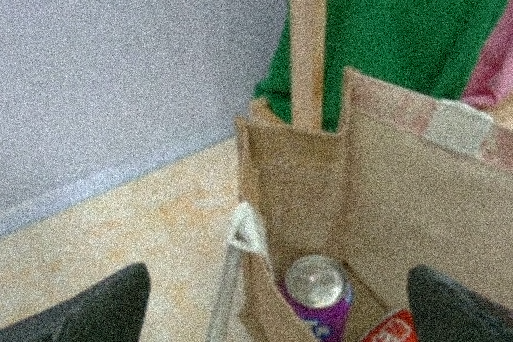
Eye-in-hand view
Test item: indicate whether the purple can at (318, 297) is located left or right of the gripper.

Right

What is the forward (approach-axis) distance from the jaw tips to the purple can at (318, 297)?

11.0 centimeters

